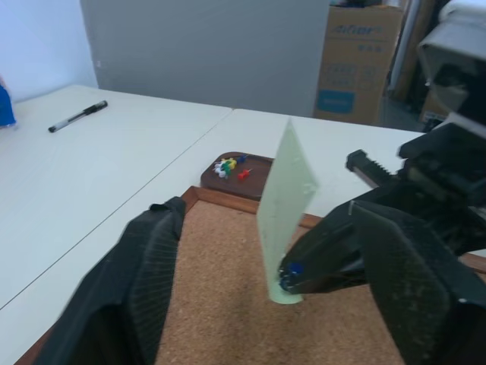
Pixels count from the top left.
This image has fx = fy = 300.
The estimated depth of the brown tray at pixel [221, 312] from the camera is 7.5 inches.
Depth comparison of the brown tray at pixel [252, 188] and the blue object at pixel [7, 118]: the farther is the blue object.
